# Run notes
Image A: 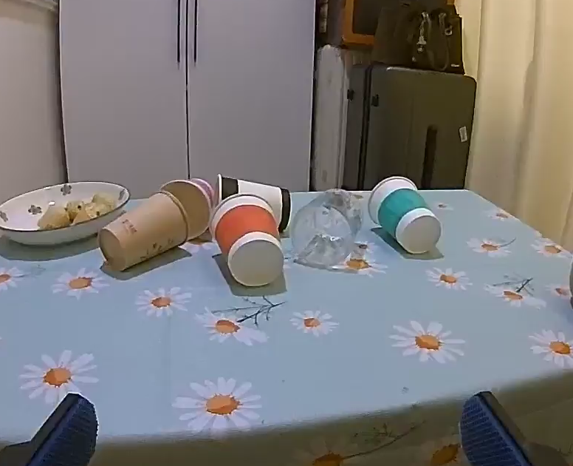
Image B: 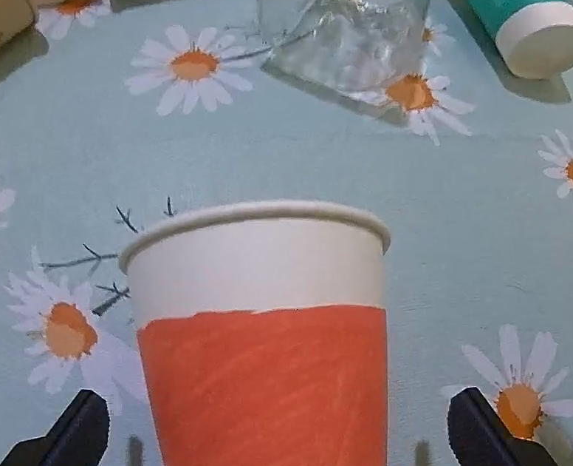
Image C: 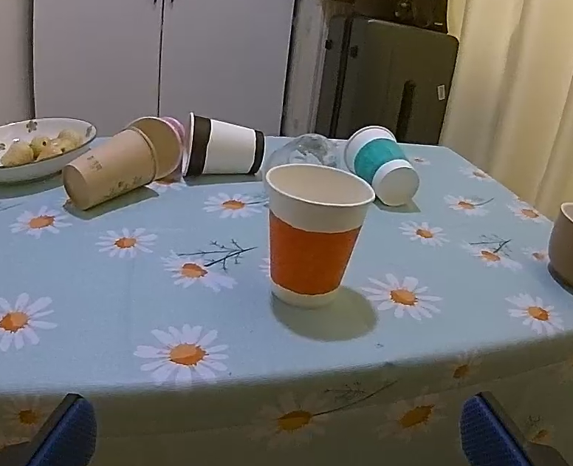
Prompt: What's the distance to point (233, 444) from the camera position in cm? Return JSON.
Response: {"result_cm": 29.3}

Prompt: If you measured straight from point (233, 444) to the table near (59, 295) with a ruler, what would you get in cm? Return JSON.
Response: {"result_cm": 17.4}

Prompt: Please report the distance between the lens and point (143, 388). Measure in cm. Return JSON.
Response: {"result_cm": 25.4}

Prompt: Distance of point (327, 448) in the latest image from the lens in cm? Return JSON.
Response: {"result_cm": 32.5}

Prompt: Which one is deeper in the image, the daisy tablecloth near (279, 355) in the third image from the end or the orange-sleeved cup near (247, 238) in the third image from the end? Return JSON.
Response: {"result": "orange-sleeved cup"}

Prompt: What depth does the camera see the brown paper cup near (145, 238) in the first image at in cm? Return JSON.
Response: {"result_cm": 47.8}

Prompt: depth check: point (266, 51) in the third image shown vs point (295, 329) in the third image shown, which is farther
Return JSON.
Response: {"result": "point (266, 51) in the third image shown"}

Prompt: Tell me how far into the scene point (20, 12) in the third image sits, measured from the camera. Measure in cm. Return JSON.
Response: {"result_cm": 133.4}

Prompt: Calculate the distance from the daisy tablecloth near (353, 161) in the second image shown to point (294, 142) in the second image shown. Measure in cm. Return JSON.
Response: {"result_cm": 2.7}

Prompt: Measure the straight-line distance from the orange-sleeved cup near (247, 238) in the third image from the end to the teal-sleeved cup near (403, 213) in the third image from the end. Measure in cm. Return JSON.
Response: {"result_cm": 21.0}

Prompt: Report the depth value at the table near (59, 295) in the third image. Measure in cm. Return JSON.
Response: {"result_cm": 31.8}

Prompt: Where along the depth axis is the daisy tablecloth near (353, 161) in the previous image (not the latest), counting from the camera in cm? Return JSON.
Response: {"result_cm": 19.4}

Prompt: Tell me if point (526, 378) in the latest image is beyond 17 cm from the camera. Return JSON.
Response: {"result": true}

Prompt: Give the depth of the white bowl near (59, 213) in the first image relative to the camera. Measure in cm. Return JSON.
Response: {"result_cm": 55.7}

